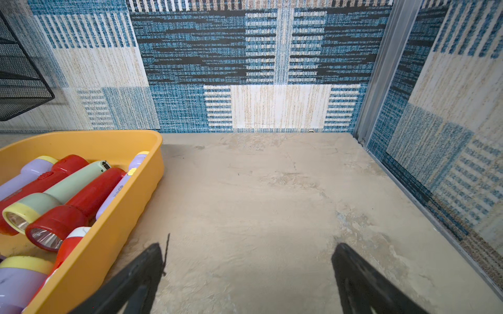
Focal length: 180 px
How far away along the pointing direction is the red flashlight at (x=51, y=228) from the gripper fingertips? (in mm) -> 78 mm
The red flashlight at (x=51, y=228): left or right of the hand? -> Left
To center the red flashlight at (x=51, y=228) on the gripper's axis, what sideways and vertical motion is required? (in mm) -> 221 mm to the left, then 68 mm down
